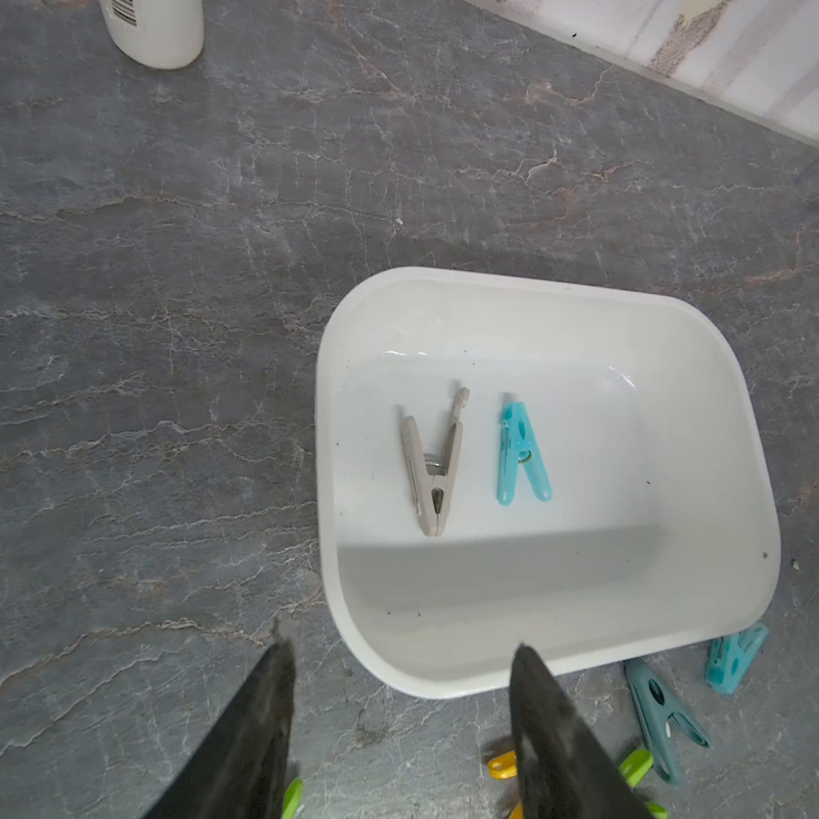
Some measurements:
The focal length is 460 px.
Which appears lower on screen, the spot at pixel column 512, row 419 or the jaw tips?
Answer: the jaw tips
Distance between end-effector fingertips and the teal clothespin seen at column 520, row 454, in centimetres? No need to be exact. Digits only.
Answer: 19
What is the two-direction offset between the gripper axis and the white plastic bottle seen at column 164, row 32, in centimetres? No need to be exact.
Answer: 12 to the left and 14 up
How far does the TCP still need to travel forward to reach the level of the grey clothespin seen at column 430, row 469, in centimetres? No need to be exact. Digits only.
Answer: 14
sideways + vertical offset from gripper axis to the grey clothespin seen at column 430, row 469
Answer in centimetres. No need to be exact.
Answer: 2 to the right and 5 down
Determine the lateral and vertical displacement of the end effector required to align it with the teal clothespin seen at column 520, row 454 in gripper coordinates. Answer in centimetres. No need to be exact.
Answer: 7 to the right and 6 down
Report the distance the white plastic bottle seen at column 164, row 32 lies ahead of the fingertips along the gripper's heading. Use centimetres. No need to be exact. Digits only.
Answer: 23
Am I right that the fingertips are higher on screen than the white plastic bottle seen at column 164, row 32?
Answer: no
